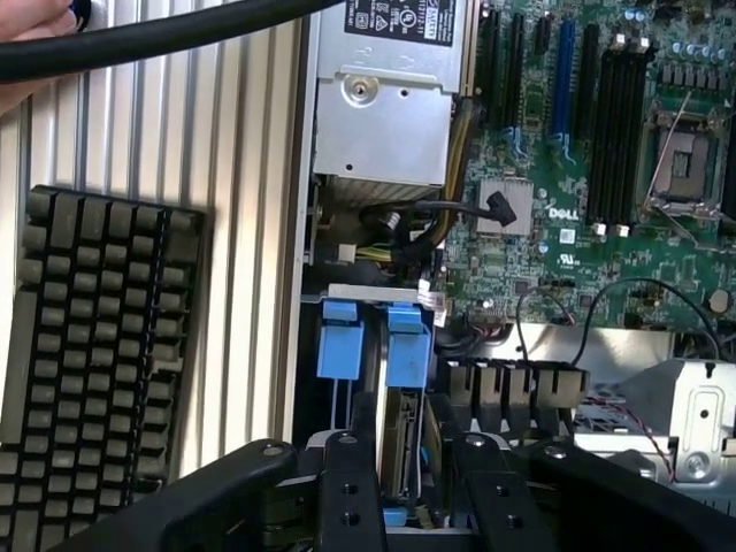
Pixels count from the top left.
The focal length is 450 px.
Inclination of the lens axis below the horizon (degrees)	84°
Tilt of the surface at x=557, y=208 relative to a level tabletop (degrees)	2°
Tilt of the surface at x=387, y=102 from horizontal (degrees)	1°
